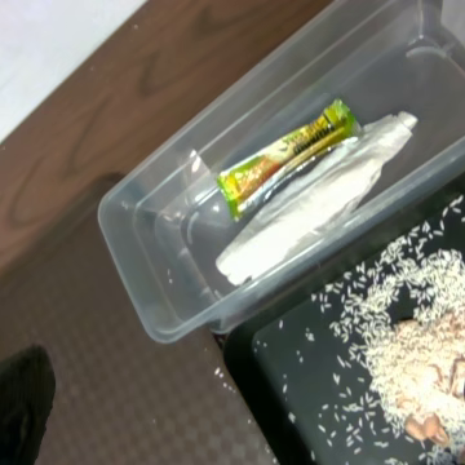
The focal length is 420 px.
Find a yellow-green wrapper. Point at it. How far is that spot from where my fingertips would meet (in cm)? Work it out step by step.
Where the fingertips would meet: at (253, 384), depth: about 9.5 cm
Yellow-green wrapper: at (253, 176), depth: about 37.4 cm
Ahead = object depth - fingertip depth = 37.4 - 9.5 = 27.9 cm
Right of the fingertips: about -0.1 cm
Down from the fingertips: about -8.3 cm
Total distance = sqrt(ahead^2 + right^2 + down^2) = sqrt(27.9^2 + (-0.1)^2 + (-8.3)^2) = 29.1 cm
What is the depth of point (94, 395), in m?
0.443
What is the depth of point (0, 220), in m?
0.526
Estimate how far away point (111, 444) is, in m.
0.428
